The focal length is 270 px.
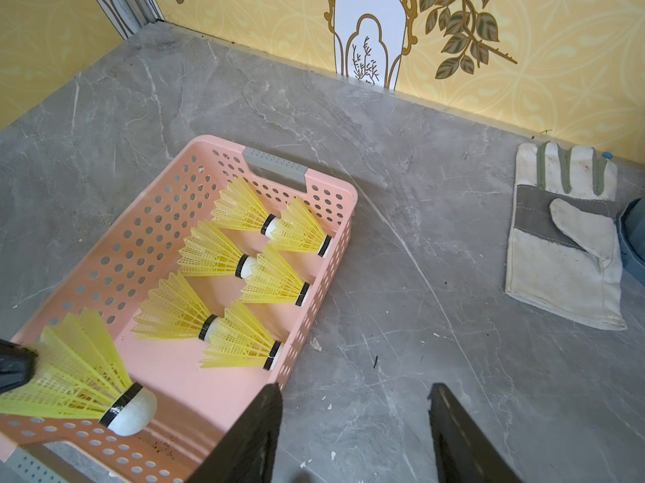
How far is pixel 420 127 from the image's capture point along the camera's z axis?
0.442 metres

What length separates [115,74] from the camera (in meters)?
0.558

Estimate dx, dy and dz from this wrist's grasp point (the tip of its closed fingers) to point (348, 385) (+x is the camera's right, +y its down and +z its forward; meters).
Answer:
(0.018, 0.087, 0.183)

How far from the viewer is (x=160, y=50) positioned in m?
0.586

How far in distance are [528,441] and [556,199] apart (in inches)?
11.40

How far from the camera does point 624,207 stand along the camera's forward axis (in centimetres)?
33.6

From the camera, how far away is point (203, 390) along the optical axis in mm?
291

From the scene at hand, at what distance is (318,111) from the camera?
0.475m

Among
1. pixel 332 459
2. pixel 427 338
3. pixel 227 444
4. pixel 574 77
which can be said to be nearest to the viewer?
pixel 227 444

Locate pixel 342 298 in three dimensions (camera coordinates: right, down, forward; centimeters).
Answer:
(2.6, 6.3, 31.9)

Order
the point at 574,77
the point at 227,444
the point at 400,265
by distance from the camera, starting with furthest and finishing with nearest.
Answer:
the point at 574,77
the point at 400,265
the point at 227,444

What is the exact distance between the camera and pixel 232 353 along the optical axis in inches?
10.65

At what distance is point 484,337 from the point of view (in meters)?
0.285

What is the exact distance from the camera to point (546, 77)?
37.0 centimetres

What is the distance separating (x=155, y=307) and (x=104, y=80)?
0.486 m

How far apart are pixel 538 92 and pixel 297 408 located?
0.526 meters

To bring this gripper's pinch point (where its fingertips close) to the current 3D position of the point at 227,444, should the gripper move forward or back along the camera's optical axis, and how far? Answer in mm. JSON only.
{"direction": "back", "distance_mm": 25}

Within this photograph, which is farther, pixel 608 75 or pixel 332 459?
pixel 608 75

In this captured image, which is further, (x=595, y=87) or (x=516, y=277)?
(x=595, y=87)

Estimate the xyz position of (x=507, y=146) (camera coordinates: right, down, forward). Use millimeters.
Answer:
(298, -143, 410)

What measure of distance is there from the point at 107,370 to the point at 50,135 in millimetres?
477

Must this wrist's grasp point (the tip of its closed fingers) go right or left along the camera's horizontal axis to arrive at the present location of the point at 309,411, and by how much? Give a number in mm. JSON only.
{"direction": "left", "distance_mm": 22}

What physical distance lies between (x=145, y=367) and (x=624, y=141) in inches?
27.51

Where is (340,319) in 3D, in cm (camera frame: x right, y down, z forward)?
(2.2, 8.3, 30.8)

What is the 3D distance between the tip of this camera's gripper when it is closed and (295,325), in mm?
142

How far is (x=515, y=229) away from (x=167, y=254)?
444 mm

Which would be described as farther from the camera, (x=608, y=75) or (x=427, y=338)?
(x=608, y=75)
